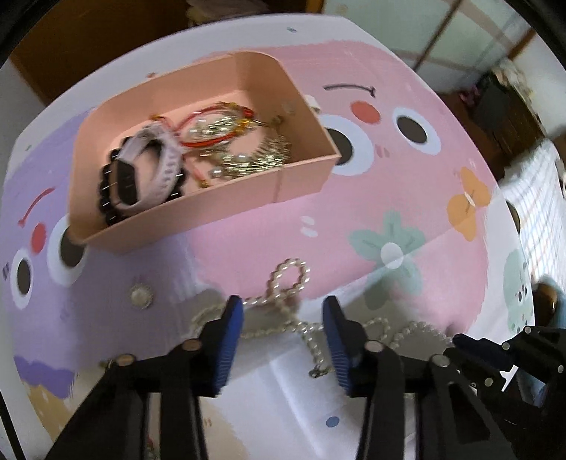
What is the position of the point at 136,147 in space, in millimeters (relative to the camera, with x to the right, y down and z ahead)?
(-117, -69, 150)

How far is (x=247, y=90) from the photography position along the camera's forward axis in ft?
0.634

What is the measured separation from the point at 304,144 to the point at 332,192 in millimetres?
43

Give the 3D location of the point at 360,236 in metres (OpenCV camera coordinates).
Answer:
(0.058, 0.005, 0.166)

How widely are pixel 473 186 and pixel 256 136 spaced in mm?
249

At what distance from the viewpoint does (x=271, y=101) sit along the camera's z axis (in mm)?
182

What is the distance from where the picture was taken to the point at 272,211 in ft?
0.538

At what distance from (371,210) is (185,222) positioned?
0.137m

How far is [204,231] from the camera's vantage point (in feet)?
0.508

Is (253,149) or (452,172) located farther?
(452,172)

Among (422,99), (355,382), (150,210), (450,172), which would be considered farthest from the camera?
(422,99)

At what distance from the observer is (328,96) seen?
0.207 m

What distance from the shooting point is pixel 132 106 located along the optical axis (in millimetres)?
151

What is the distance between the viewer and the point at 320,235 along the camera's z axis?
0.534 feet

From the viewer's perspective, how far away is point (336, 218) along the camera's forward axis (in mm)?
168

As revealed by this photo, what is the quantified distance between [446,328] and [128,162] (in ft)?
0.994

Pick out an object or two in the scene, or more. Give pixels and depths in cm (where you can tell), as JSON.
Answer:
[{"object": "black bead bracelet", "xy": [103, 185]}, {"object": "white-strapped watch", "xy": [157, 159]}, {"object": "open rectangular pink cardboard box", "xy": [303, 178], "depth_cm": 14.0}]

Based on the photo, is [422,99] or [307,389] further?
[422,99]
